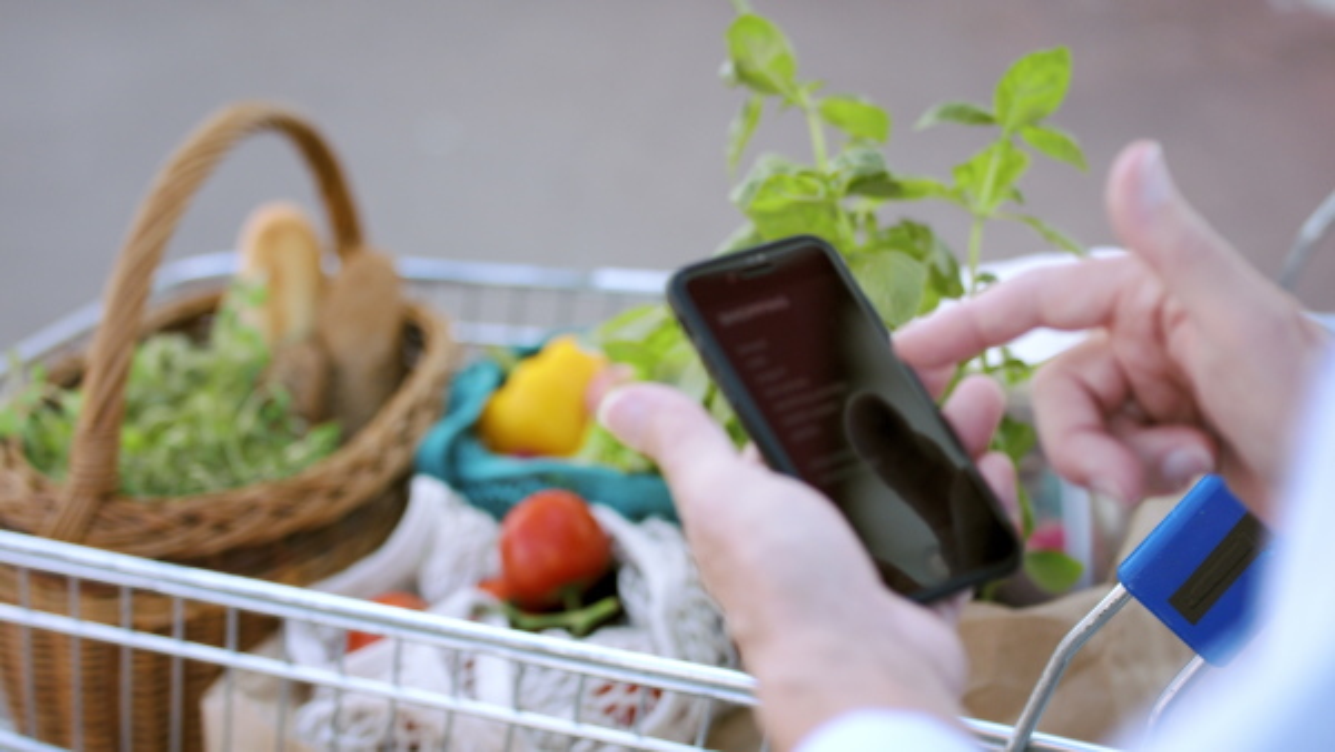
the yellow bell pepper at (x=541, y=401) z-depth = 126 centimeters
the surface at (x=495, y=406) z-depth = 127 centimeters
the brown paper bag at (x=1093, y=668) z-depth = 94 centimeters
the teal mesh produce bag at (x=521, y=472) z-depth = 119 centimeters
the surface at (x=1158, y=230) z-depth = 77 centimeters
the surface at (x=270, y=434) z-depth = 121 centimeters
